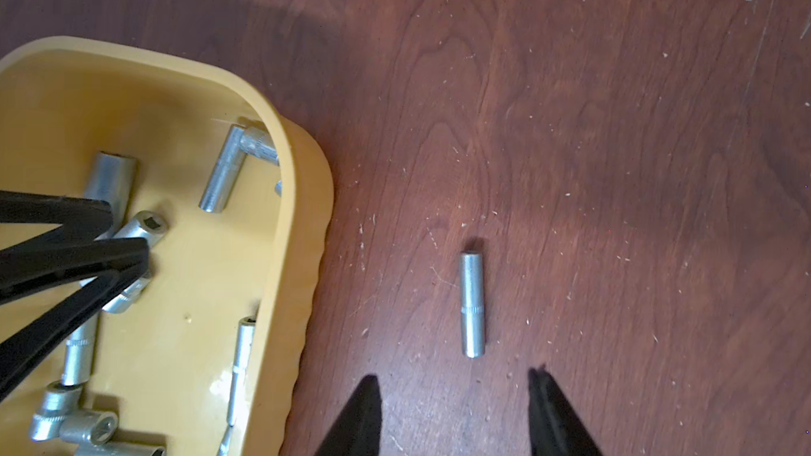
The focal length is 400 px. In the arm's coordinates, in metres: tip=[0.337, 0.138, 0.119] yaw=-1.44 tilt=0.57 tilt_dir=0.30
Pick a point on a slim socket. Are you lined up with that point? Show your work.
Slim socket: at (473, 304)
Going straight down, the gripper lands at: (489, 304)
Error right in the image ~ -0.007 m
Error up in the image ~ 0.002 m
Image right, in the arm's axes = (cos(yaw), sin(yaw)) = (cos(-1.44), sin(-1.44)) = (0.130, -0.991)
Image up, in the arm's axes = (-sin(yaw), cos(yaw)) = (0.991, 0.130)
Move = error right * image right + error up * image up = -0.007 * (0.130, -0.991) + 0.002 * (0.991, 0.130) = (0.001, 0.007) m
New position = tip + move = (0.337, 0.138) + (0.001, 0.007) = (0.338, 0.145) m
Distance to move = sqrt(0.001**2 + 0.007**2) = 0.007 m
Lined up (within 0.02 m)? 0.007 < 0.02, so yes
